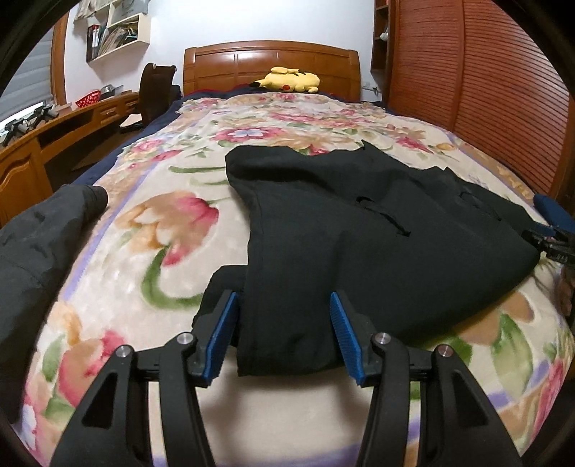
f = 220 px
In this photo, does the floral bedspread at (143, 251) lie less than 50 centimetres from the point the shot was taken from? Yes
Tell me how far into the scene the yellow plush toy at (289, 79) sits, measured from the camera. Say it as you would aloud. One hundred twenty-six centimetres
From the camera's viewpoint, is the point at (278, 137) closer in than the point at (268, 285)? No
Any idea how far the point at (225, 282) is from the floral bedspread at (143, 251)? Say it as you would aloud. Fourteen centimetres
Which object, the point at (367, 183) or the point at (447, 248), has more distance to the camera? The point at (367, 183)
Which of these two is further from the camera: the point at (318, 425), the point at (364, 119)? The point at (364, 119)
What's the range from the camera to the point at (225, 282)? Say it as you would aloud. Thirteen centimetres
